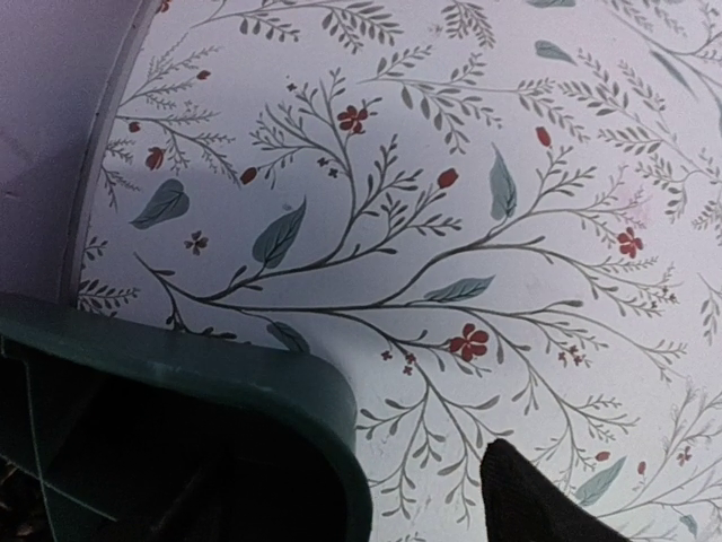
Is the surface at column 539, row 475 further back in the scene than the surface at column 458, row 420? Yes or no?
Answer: no
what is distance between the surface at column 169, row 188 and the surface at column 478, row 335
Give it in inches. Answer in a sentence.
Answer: Measured in 3D, the distance from the surface at column 169, row 188 to the surface at column 478, row 335 is 6.0 inches.
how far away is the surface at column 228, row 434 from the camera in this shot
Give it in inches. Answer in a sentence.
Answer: The camera is separated from the surface at column 228, row 434 by 6.0 inches.
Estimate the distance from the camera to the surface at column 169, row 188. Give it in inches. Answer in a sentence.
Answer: From where the picture was taken, the surface at column 169, row 188 is about 6.4 inches away.
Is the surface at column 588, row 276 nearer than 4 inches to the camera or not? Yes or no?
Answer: no
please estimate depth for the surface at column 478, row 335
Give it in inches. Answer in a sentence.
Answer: The surface at column 478, row 335 sits 6.0 inches from the camera.
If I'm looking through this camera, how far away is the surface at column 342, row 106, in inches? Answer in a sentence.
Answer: From the lens, the surface at column 342, row 106 is about 6.2 inches away.
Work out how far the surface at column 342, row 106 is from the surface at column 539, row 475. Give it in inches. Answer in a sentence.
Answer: The vector from the surface at column 342, row 106 to the surface at column 539, row 475 has a length of 6.0 inches.
